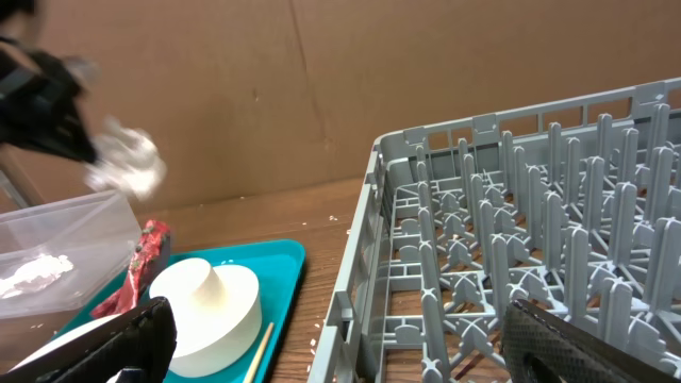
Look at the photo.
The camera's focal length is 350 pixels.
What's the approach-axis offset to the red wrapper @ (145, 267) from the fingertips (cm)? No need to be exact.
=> 29
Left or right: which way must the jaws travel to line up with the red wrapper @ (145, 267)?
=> left
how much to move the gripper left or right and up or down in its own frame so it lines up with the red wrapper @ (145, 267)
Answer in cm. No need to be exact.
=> left by 25 / down by 20
